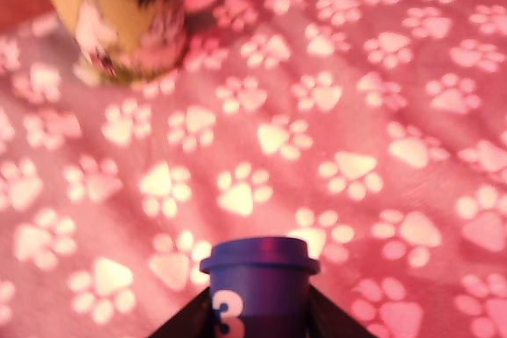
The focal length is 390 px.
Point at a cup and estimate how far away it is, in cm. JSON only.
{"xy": [130, 38], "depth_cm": 22.8}
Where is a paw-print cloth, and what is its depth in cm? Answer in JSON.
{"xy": [347, 123], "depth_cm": 23.6}
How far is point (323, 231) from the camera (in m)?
0.205
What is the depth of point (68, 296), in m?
0.196
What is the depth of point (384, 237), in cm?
20.2
